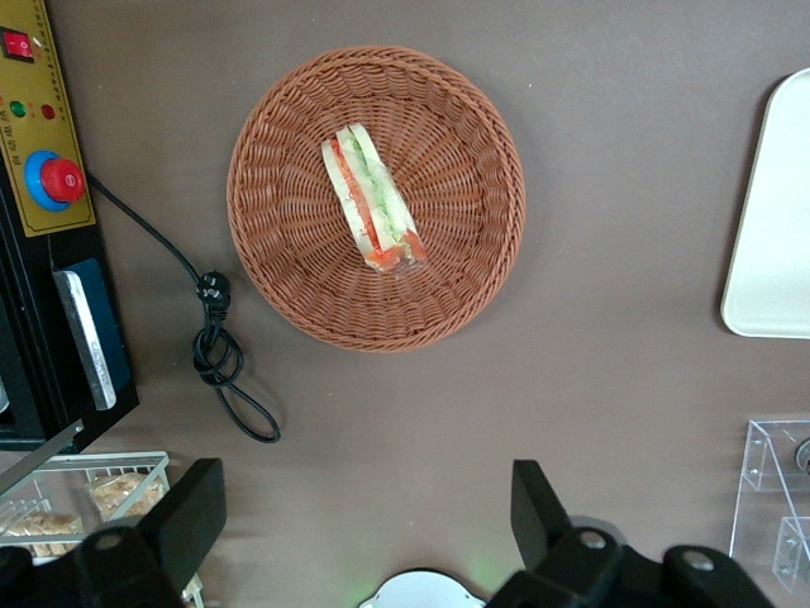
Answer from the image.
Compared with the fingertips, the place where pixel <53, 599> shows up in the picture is lower.
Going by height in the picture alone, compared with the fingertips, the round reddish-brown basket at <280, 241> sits higher.
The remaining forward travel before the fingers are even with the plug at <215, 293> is 39.0 cm.
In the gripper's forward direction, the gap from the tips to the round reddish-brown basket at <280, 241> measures 38.4 cm.
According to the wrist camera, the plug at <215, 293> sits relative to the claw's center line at 0.8 cm up.
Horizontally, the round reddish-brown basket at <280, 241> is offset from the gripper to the left.
